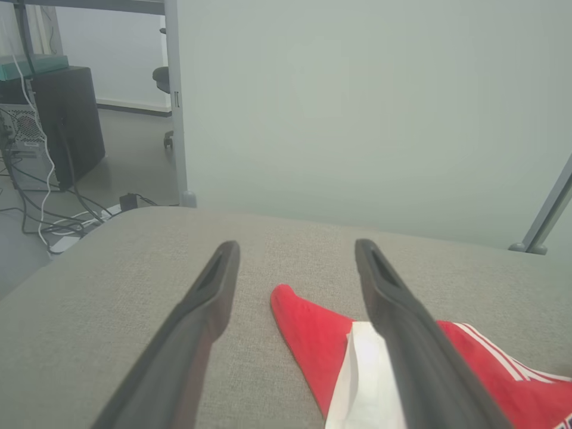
### Given 560 mm, is the computer case at (x=42, y=120) nearer the camera than that? Write 1 for yes and 0 for no.
0

### how far is it the computer case at (x=42, y=120) to the surface at (x=263, y=51)
1014 mm

### How far is the surface at (x=263, y=51) beyond the garment at (x=314, y=336) as seen from the camera?
401 mm

### The surface at (x=245, y=48) nearer to the lens than the surface at (x=33, y=237)? Write 1 for yes and 0 for no.
1

